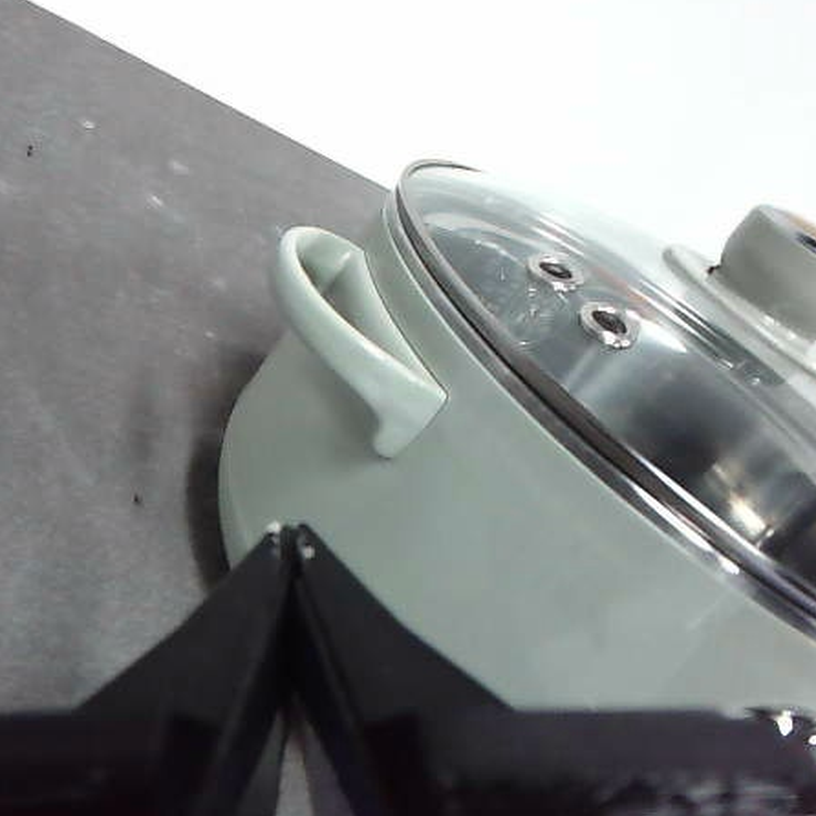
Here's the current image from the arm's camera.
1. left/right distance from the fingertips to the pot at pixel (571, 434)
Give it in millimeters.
Right by 65 mm.
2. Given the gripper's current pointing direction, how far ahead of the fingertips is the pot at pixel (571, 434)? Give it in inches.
2.4 in.
